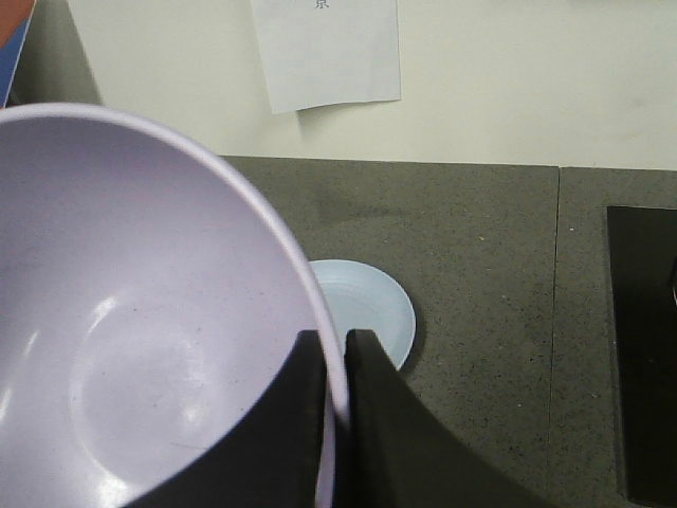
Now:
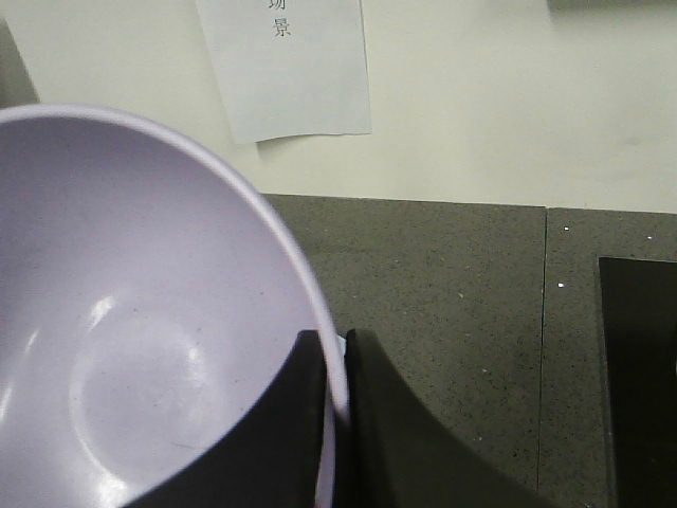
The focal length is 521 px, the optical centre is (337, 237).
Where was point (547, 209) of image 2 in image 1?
[560, 168]
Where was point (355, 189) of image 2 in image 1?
[383, 154]
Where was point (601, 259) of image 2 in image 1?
[609, 208]
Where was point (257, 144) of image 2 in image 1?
[296, 112]
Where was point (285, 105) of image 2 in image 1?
[321, 74]
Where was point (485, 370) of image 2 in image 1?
[504, 297]
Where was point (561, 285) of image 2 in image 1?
[572, 229]
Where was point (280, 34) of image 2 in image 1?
[319, 7]
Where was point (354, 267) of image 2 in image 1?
[385, 218]
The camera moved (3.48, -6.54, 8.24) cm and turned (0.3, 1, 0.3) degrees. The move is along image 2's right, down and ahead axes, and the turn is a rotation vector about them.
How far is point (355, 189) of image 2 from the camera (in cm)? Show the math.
Match in image 1: (383, 154)
Lens distortion: small
Corrected for the turn = (383, 154) rotated by (-0.3, -1, -0.3) degrees = (373, 157)
Disparity in y = 157 - 189 = -32 px
Pixels from centre = 157 - 237 = -80 px
Depth = (focal length * move down - pixels from centre * move ahead) / disparity = (521 * (-6.54) - (-80) * 8.24) / (-32) = (-3407.34 - (-659.2)) / (-32) = -2748.14 / (-32) = 85.9 cm
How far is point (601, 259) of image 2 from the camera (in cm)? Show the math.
Match in image 1: (609, 208)
Lens distortion: small
Corrected for the turn = (609, 208) rotated by (-0.3, -1, -0.3) degrees = (597, 210)
Disparity in y = 210 - 259 = -49 px
Pixels from centre = 210 - 237 = -27 px
Depth = (focal length * move down - pixels from centre * move ahead) / disparity = (521 * (-6.54) - (-27) * 8.24) / (-49) = (-3407.34 - (-222.48)) / (-49) = -3184.86 / (-49) = 65.0 cm
